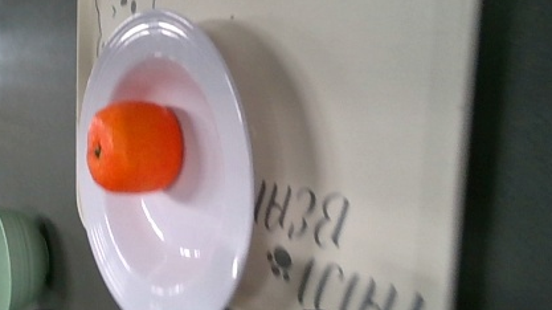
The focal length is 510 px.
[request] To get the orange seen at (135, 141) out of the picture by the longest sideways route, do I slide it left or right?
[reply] Right
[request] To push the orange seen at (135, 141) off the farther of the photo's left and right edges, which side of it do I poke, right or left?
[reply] Left
